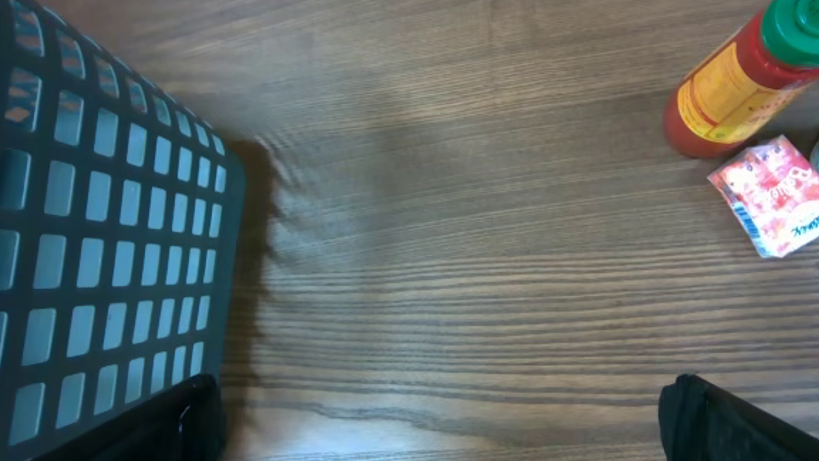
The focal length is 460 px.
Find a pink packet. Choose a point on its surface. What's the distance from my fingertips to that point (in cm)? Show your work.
Where the fingertips would meet: pixel (444, 399), depth ≈ 9.5 cm
Pink packet: pixel (781, 194), depth ≈ 32.2 cm
Forward = object depth − fingertip depth = 32.2 − 9.5 = 22.7 cm
Right of the fingertips ≈ 23.5 cm
Down from the fingertips ≈ -6.3 cm
Total distance = √(forward² + right² + down²) = √(22.7² + 23.5² + (-6.3)²) = 33.3 cm
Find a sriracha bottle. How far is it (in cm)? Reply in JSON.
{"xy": [752, 64], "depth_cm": 23.6}
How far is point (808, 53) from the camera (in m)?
0.21
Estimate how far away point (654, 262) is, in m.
0.36
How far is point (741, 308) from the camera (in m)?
0.34
